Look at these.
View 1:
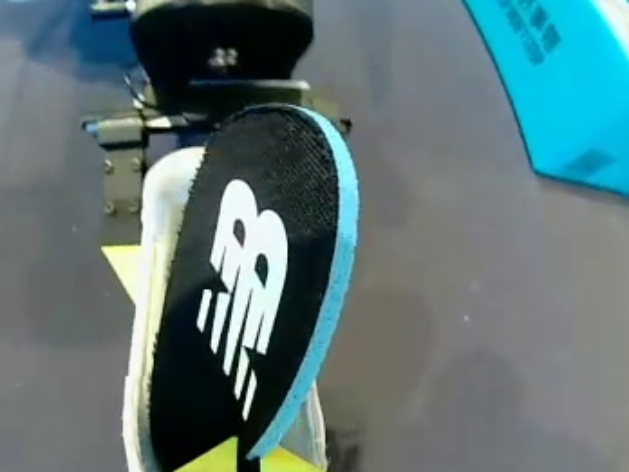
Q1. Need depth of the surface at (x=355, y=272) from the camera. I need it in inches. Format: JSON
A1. {"estimate_in": 9.6}

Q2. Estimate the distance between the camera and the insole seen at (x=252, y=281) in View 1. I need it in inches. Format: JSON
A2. {"estimate_in": 3.8}

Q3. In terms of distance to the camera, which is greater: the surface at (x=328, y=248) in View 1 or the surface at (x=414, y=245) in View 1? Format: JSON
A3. {"estimate": "surface at (x=414, y=245) in View 1"}

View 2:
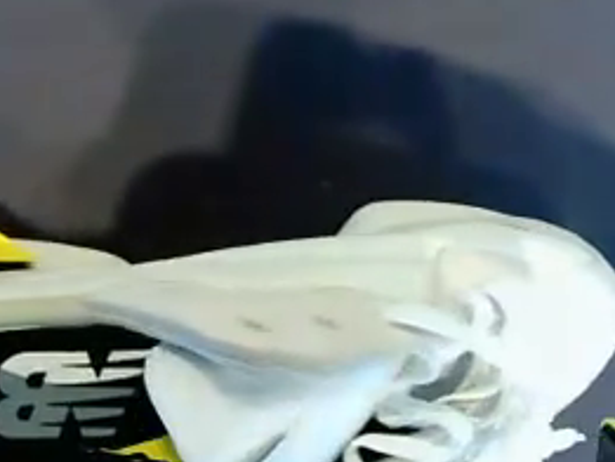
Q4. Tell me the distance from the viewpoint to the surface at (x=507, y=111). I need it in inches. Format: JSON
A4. {"estimate_in": 8.9}

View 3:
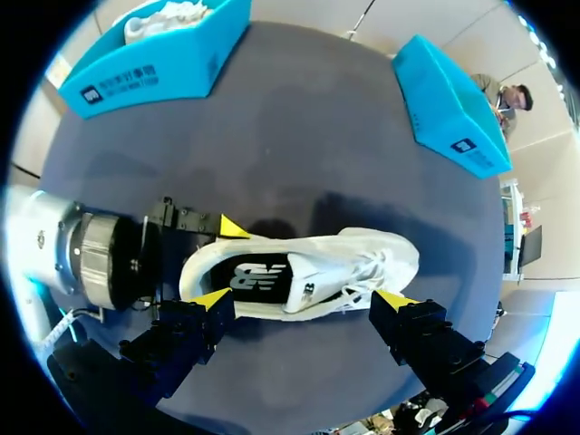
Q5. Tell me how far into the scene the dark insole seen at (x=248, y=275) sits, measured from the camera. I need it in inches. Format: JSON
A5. {"estimate_in": 7.5}

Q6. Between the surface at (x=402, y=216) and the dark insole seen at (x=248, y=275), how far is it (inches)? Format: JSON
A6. {"estimate_in": 10.3}

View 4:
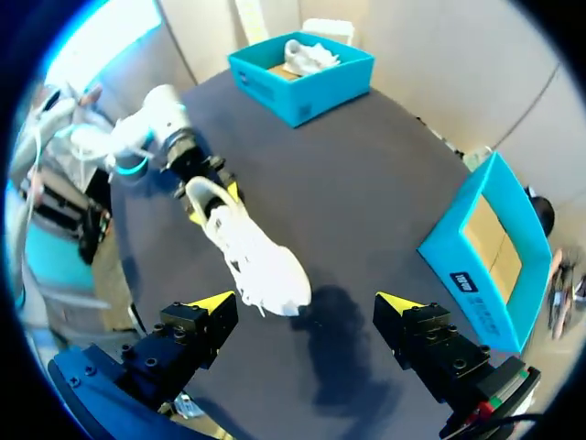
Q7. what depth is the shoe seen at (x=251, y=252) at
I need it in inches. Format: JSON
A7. {"estimate_in": 11.0}

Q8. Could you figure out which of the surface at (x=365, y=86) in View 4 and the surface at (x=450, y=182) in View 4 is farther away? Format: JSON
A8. {"estimate": "surface at (x=365, y=86) in View 4"}

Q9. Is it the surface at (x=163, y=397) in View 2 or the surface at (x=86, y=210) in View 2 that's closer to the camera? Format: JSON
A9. {"estimate": "surface at (x=163, y=397) in View 2"}

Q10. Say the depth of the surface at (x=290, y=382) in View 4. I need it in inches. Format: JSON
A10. {"estimate_in": 11.3}

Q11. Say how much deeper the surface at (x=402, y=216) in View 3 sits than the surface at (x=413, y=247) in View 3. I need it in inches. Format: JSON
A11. {"estimate_in": 2.5}

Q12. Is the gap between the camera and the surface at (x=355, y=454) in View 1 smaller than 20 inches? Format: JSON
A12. {"estimate": true}

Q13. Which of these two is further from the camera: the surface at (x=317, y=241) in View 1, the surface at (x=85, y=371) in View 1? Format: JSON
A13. {"estimate": "surface at (x=85, y=371) in View 1"}

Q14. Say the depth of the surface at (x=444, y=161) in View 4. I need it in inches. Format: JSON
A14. {"estimate_in": 16.1}

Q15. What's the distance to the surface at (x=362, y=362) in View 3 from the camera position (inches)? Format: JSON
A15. {"estimate_in": 10.0}

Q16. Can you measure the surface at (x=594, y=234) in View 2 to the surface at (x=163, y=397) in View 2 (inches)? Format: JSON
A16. {"estimate_in": 9.5}

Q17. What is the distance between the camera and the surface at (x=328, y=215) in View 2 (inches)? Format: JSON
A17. {"estimate_in": 8.0}

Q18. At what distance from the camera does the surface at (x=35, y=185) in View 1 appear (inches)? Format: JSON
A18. {"estimate_in": 8.9}

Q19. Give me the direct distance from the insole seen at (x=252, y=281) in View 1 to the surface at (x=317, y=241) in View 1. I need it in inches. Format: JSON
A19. {"estimate_in": 0.9}

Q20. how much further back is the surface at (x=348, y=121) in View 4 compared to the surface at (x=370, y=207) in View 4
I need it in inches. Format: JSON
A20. {"estimate_in": 2.8}

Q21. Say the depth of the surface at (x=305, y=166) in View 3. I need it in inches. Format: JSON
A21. {"estimate_in": 10.3}

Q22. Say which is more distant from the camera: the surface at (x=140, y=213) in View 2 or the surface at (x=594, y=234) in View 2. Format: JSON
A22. {"estimate": "surface at (x=594, y=234) in View 2"}

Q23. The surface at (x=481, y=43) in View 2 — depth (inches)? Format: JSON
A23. {"estimate_in": 8.8}

